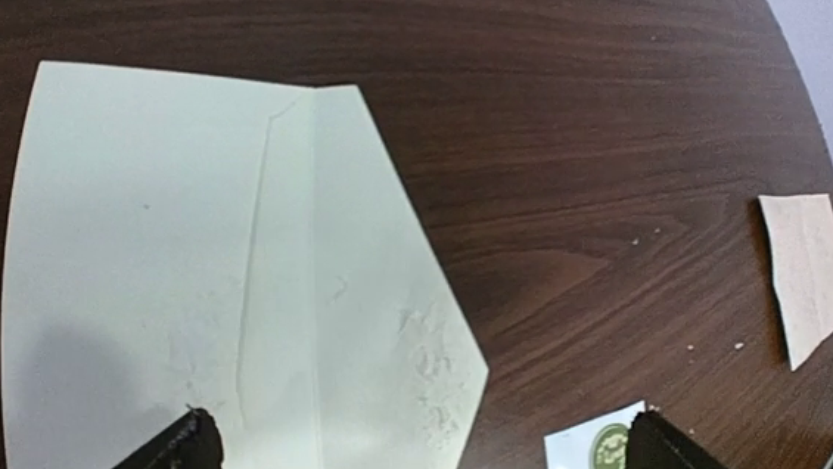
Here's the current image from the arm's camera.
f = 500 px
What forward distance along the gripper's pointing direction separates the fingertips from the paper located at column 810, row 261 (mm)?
about 235 mm
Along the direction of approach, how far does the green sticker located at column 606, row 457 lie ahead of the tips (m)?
about 0.070 m
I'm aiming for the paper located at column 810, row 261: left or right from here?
right
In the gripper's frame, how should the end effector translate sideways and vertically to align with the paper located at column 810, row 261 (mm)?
right 353 mm, down 119 mm
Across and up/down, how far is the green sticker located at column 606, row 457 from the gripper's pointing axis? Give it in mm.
right 88 mm, down 115 mm
